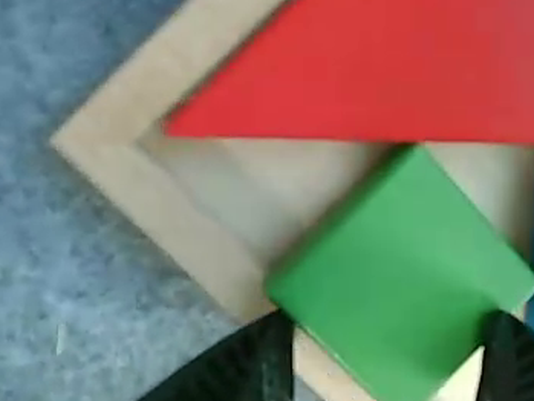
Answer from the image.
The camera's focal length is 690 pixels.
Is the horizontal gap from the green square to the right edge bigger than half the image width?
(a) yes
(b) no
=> b
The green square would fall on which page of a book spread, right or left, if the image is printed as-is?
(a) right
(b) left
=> a
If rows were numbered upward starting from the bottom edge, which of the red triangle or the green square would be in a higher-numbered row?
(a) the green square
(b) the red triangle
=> b
